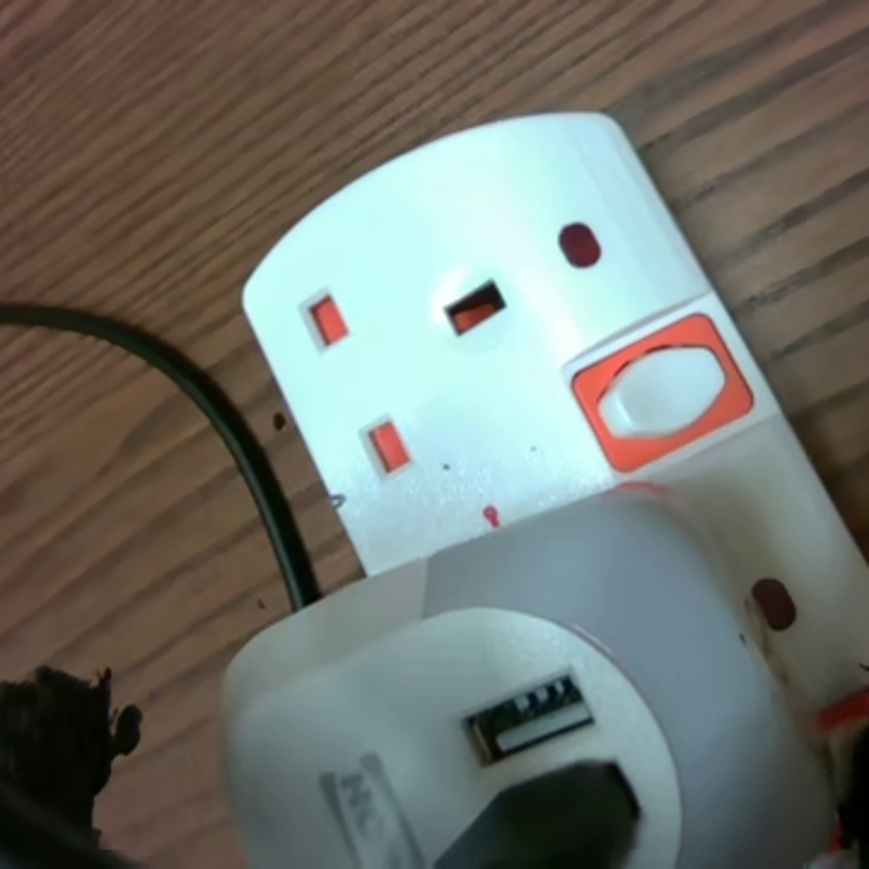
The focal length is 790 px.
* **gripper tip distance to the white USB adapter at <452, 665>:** 1.8 centimeters
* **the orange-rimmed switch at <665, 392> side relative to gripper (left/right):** right
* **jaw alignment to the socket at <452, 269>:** 0.6 centimeters to the left, 4.5 centimeters up
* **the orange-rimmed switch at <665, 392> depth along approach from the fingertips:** 2.8 centimeters
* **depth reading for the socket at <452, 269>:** 11.6 centimeters
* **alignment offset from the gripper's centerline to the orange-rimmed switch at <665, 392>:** 2.4 centimeters to the right, 3.1 centimeters up
